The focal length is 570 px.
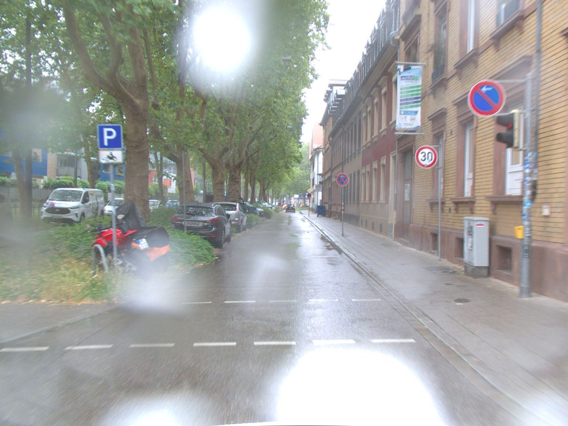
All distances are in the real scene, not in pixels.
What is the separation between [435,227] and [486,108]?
7970mm

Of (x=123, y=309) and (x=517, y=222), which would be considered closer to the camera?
(x=123, y=309)

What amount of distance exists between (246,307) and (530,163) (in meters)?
5.61

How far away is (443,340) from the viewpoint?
6.95 m

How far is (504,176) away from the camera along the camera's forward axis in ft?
38.9

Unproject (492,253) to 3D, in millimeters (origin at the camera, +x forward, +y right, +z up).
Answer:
(11857, 4372, -812)

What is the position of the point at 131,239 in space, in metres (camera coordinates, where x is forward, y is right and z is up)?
(11.61, -3.05, -0.51)

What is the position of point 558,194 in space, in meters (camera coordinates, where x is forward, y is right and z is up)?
(9.12, 4.45, 0.29)

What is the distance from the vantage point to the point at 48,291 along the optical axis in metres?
9.66

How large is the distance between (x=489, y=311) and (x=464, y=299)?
963 mm

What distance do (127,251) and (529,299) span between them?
25.4 feet

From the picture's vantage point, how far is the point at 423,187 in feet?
60.5

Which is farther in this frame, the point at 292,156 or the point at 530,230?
the point at 292,156

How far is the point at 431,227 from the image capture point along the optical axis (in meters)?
17.4

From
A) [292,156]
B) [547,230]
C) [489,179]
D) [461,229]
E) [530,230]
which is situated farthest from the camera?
[292,156]

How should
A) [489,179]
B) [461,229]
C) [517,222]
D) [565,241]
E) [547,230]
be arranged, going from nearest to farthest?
1. [565,241]
2. [547,230]
3. [517,222]
4. [489,179]
5. [461,229]

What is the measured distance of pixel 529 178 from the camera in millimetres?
10222

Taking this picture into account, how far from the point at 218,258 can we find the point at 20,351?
34.4ft

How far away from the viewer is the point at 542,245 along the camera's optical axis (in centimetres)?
953

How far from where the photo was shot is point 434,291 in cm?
1045

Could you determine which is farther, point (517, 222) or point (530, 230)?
point (517, 222)

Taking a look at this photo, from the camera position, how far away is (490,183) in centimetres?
1242

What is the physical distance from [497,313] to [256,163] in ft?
211
